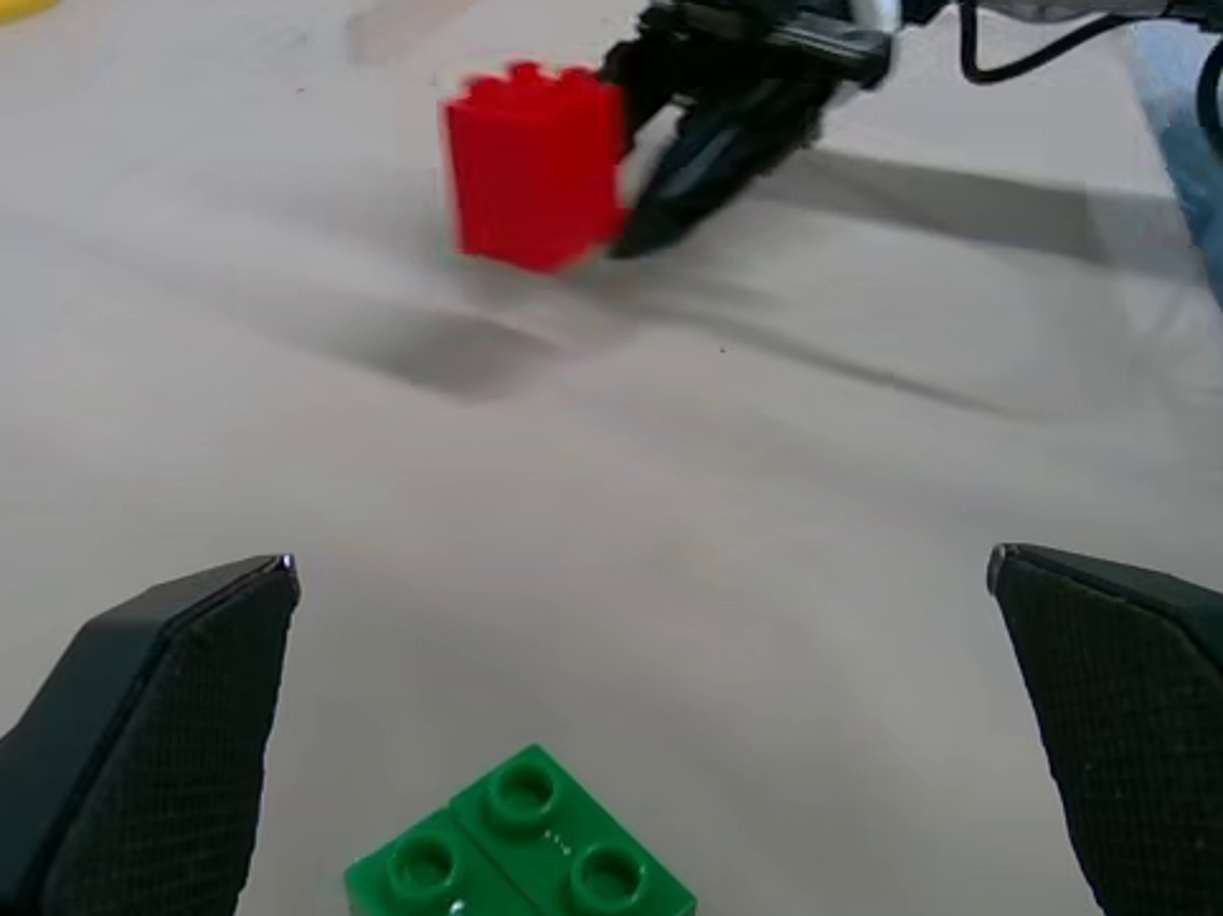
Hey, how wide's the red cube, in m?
0.044 m or so.

